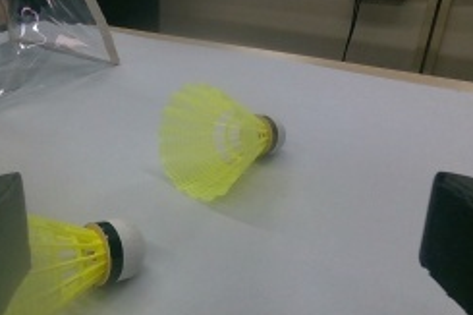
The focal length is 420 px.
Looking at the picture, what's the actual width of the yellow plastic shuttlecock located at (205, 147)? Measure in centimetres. about 5.9cm
